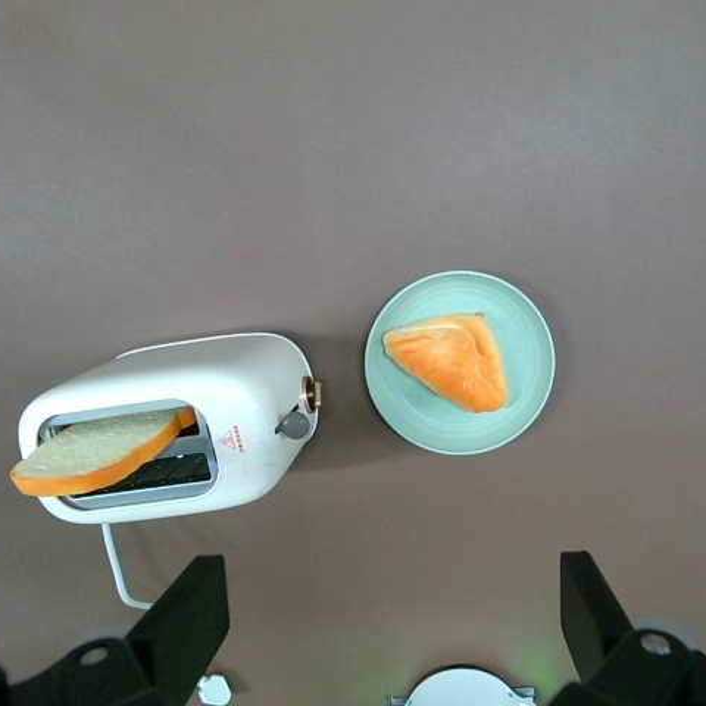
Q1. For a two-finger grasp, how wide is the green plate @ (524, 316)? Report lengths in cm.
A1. 20.3

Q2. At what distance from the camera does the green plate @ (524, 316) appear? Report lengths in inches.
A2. 23.5

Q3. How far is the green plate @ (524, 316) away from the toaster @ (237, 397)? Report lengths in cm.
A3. 29.7

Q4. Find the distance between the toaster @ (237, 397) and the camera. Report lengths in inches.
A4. 18.4

